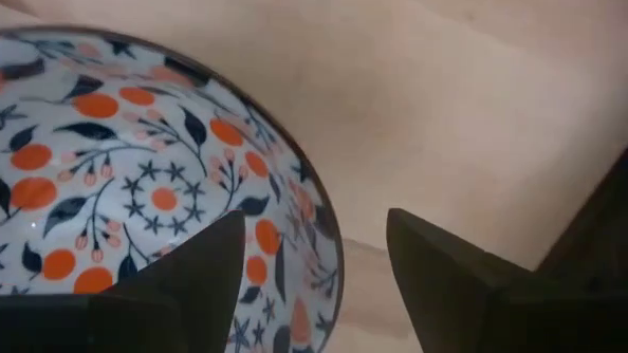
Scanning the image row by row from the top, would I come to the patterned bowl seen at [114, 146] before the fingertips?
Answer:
yes
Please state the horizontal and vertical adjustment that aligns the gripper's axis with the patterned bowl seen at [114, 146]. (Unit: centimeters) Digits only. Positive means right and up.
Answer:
[-7.0, 2.0]
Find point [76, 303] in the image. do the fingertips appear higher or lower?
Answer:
higher
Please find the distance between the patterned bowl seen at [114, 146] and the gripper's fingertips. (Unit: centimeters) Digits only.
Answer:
7.5
